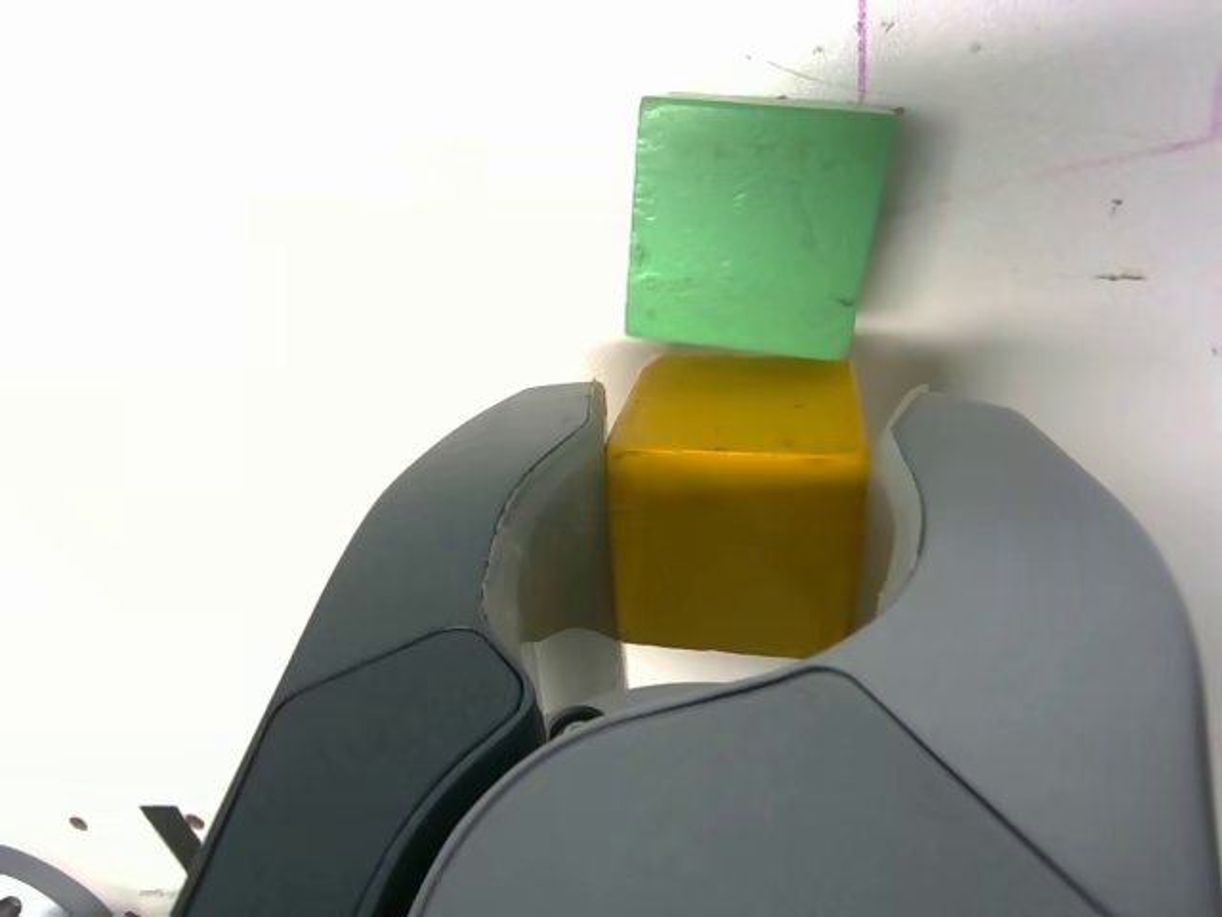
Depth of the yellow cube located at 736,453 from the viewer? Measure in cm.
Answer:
11.0 centimeters
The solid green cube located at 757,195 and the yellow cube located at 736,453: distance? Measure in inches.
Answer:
1.8 inches
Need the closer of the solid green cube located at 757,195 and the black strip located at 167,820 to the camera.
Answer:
the solid green cube
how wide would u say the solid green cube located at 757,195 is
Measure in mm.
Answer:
40 millimeters
